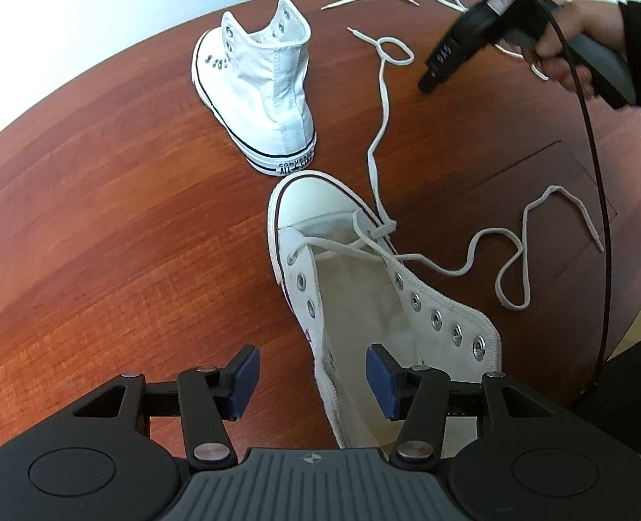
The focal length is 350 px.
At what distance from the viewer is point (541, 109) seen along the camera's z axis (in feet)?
1.171

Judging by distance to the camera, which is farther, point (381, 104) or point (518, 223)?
point (381, 104)

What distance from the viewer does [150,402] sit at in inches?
3.50

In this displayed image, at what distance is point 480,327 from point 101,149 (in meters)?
0.389

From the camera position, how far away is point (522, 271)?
0.267 meters

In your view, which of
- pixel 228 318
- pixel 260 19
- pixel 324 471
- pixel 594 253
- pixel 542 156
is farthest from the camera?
pixel 260 19

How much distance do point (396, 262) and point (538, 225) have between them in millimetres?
191

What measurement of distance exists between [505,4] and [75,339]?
0.417 metres

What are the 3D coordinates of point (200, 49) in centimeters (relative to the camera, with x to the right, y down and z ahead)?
(-13.5, -24.1, 32.5)

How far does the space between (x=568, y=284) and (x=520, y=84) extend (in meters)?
0.291

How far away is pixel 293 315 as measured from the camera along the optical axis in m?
0.250

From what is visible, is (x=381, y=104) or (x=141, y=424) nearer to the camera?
(x=141, y=424)

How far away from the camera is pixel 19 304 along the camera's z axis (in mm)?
244

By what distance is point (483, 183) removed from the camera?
301 mm

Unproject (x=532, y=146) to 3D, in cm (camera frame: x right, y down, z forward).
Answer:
(24.1, -13.1, 32.7)

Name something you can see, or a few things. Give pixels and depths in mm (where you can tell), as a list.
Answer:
- rectangular hatch (564, 228): 287 mm
- white high-top shoe (375, 298): 217 mm
- black cable (605, 221)
- red-brown wooden table (98, 242): 270 mm
- white lace (384, 103)

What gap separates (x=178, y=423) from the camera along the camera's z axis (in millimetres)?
216

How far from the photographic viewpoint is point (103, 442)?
52 mm
